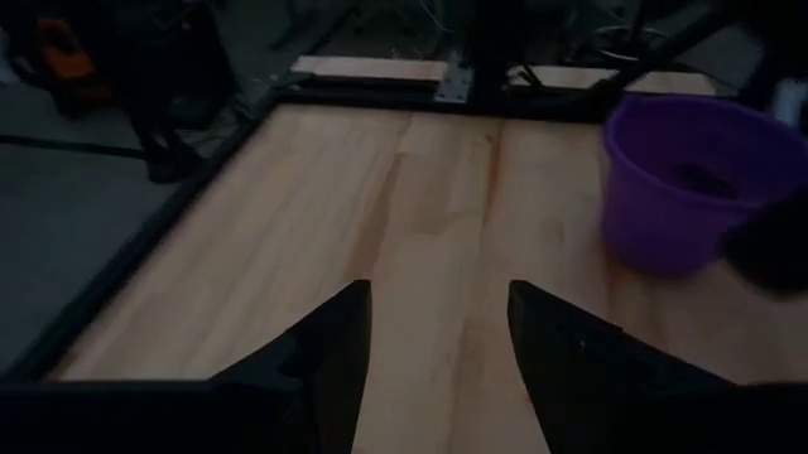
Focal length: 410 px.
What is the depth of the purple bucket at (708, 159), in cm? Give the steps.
Actual span ≈ 16.3 cm
Edges: (702, 265), (707, 99)
Span in the image = √((707 - 702)² + (265 - 99)²) = 166 px
Depth = focal length × actual span / span in the image = 410 × 16.3 / 166 = 40.3 cm
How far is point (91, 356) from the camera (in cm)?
40.2
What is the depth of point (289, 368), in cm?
6.1
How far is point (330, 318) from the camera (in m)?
0.080
